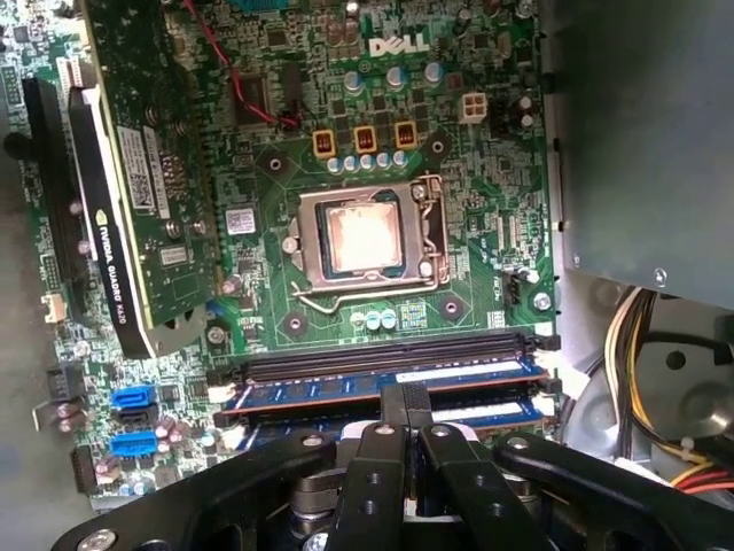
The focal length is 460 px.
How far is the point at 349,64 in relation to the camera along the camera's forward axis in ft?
0.669

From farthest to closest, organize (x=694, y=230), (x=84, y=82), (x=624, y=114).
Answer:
(x=84, y=82) → (x=624, y=114) → (x=694, y=230)

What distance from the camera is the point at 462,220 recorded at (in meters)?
0.213

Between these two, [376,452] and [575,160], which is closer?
[376,452]

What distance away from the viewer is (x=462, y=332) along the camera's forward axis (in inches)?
8.63

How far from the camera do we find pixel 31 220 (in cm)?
21.3

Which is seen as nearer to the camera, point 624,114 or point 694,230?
point 694,230

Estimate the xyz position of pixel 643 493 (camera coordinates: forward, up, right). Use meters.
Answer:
(0.088, -0.042, 0.054)

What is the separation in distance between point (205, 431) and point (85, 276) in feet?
0.309

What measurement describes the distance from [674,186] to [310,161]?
0.468 ft

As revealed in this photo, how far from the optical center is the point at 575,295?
0.226m

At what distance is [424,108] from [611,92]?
0.248 feet

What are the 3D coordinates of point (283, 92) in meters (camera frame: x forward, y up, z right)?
(0.205, 0.085, -0.038)

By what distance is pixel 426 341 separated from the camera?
0.215 metres

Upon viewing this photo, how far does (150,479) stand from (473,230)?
0.204 m

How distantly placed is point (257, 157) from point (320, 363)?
0.330ft

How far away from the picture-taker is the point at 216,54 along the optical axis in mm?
203

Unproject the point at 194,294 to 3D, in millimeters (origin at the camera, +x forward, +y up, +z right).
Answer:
(179, -6, -69)

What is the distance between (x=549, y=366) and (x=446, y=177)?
0.098m

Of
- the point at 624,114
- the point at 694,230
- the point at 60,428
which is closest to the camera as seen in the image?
the point at 694,230

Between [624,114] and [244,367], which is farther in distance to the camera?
[244,367]

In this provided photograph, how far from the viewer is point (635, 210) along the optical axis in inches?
6.27

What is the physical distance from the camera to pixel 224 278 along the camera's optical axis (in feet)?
0.707
